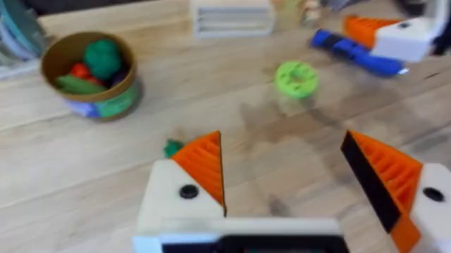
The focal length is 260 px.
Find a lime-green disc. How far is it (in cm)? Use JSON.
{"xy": [297, 76], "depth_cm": 55.6}
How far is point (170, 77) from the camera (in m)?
0.527
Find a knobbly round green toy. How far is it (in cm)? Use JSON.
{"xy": [102, 55], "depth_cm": 41.4}
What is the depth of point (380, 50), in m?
0.308
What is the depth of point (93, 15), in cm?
58.6
